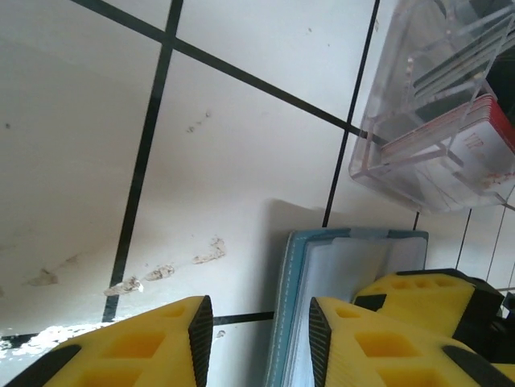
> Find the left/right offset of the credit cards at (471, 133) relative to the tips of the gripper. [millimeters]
100 mm to the right.
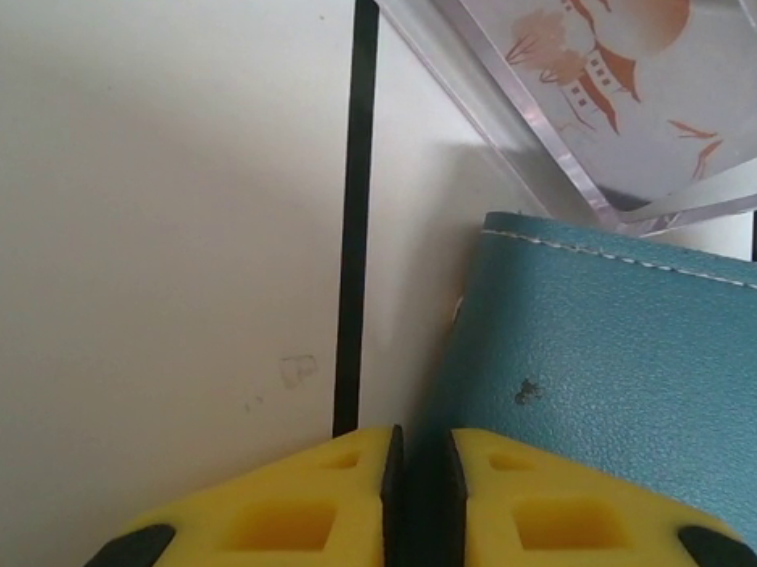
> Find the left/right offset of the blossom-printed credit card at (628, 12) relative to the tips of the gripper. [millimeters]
27 mm to the right.
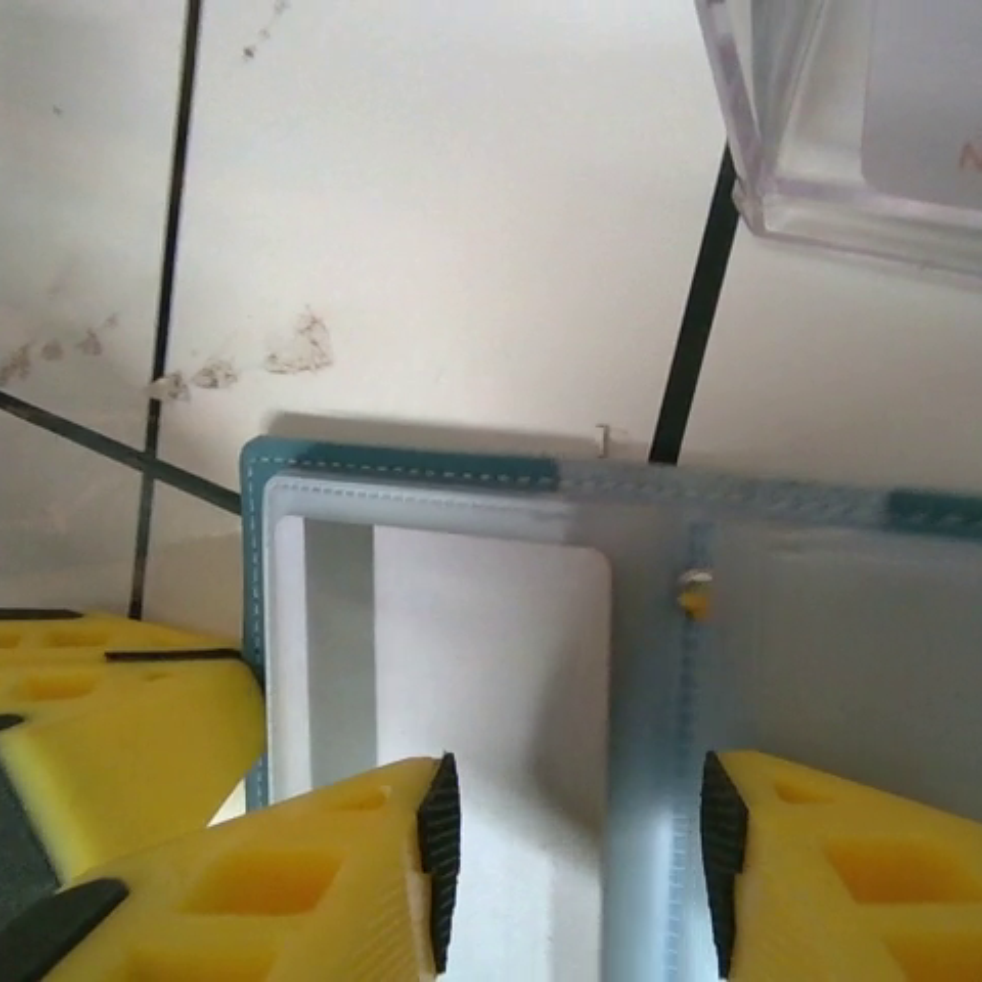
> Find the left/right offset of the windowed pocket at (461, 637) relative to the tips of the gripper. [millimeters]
16 mm to the left.
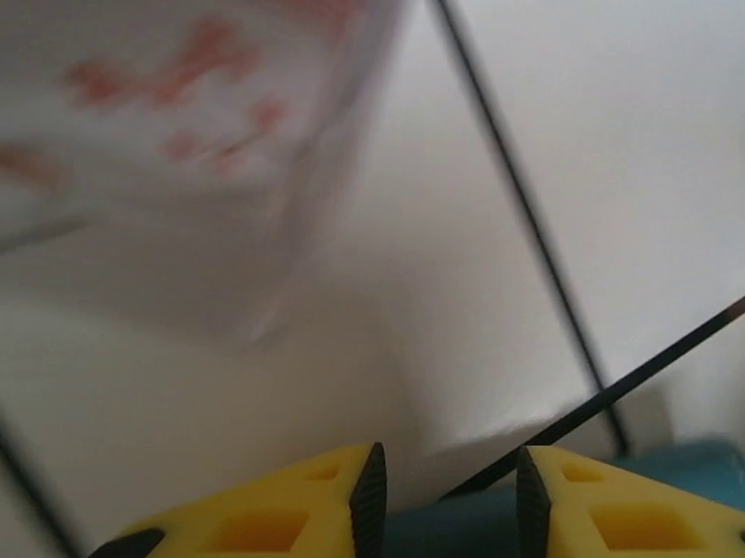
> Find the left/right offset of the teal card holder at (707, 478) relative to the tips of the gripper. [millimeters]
51 mm to the right.
